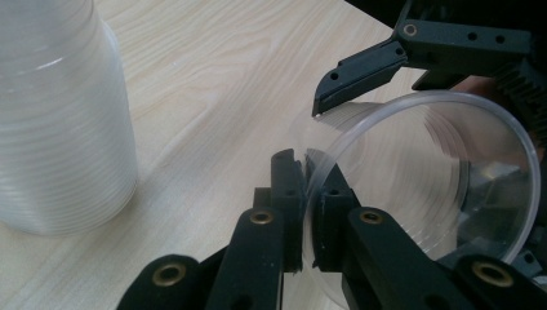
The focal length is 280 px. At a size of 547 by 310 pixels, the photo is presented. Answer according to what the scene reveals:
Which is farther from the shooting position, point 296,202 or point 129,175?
point 129,175

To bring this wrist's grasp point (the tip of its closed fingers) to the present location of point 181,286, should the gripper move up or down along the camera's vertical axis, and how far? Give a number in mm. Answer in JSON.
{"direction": "down", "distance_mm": 18}

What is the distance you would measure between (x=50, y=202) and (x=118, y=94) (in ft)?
0.186

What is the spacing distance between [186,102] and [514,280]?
0.707 ft

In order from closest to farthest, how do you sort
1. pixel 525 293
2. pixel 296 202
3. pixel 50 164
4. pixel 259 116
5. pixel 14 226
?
pixel 525 293
pixel 296 202
pixel 50 164
pixel 14 226
pixel 259 116

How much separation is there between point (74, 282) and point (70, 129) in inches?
3.52

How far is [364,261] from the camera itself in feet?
0.208

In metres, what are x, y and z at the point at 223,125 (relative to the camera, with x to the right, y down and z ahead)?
(-0.039, -0.023, 0.222)

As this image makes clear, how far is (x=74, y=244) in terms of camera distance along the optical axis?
0.487 ft

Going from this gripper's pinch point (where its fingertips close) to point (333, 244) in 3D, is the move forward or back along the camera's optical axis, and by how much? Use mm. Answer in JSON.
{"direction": "back", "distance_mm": 33}

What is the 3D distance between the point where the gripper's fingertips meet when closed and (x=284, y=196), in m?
0.033

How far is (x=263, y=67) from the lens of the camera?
0.906ft

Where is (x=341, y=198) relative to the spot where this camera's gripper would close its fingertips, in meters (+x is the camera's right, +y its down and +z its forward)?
(0.009, 0.004, -0.036)

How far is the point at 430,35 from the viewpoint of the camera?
8.8 centimetres

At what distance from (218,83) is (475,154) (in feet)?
0.643

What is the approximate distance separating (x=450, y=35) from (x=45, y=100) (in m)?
0.127

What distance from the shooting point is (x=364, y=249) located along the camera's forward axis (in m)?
0.063

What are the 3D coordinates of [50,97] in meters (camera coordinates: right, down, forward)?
(-0.068, -0.018, 0.084)

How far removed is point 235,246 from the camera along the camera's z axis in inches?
2.50

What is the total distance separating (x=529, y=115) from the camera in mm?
95

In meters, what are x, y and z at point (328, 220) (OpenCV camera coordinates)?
(0.015, 0.018, 0.079)

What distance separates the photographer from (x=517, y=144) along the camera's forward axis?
9.0cm

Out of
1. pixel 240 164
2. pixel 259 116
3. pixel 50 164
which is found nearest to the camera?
pixel 50 164

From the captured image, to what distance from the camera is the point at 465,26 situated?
8.8 cm

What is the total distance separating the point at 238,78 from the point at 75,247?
0.582 feet

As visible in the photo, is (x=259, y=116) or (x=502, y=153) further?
(x=259, y=116)

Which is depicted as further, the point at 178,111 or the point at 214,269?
the point at 178,111
